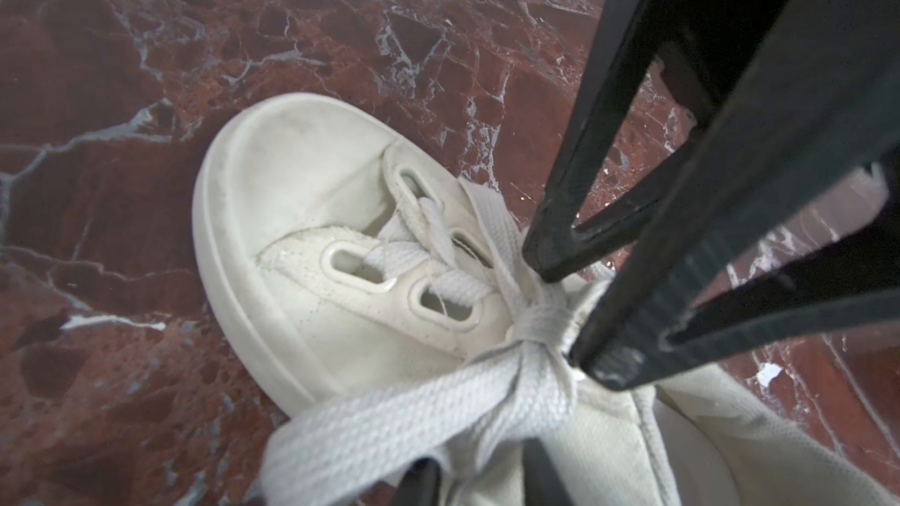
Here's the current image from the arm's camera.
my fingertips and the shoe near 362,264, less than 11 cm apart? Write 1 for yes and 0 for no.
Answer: 1
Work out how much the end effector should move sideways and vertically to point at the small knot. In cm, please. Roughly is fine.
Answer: 2 right, 3 up
